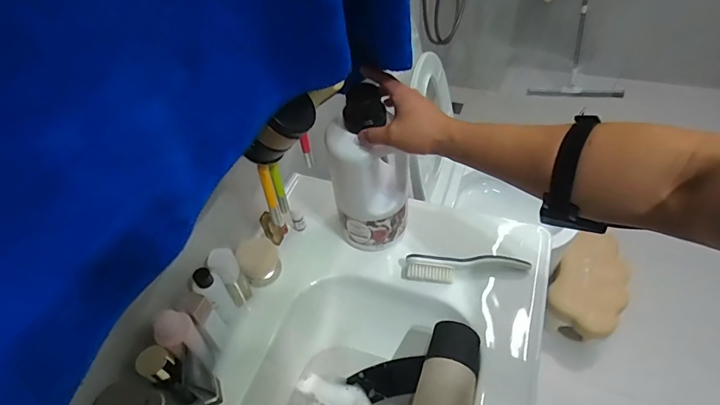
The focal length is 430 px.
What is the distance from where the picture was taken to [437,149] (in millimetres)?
511

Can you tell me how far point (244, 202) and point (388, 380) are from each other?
38.0 cm

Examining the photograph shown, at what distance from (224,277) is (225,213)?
116 millimetres

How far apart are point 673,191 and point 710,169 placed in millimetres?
30

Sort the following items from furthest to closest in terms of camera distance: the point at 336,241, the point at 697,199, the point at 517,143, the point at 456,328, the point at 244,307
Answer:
the point at 336,241 → the point at 244,307 → the point at 456,328 → the point at 517,143 → the point at 697,199

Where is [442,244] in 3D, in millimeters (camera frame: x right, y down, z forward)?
(149, 77, 780)

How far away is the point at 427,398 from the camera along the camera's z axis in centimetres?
55.9

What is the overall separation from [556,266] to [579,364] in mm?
328

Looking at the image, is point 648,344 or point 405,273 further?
point 648,344

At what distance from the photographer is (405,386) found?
2.301 feet

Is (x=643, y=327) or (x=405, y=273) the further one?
(x=643, y=327)

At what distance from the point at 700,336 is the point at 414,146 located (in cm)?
134.3

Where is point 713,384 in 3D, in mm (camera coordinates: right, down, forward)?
(1077, 555, 1309)

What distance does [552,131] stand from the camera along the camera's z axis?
441 millimetres

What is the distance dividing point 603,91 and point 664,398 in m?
1.68

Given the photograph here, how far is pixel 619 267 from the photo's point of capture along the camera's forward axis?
1414mm

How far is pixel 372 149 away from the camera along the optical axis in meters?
0.58

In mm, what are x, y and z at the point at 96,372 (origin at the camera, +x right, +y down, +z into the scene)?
(-339, 219, 554)

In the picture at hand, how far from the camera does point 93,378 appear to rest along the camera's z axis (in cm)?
54.9

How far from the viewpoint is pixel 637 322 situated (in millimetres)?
1364

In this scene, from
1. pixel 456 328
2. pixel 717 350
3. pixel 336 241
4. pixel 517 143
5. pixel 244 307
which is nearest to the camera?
pixel 517 143

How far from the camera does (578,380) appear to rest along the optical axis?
55.98 inches

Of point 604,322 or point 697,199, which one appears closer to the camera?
point 697,199
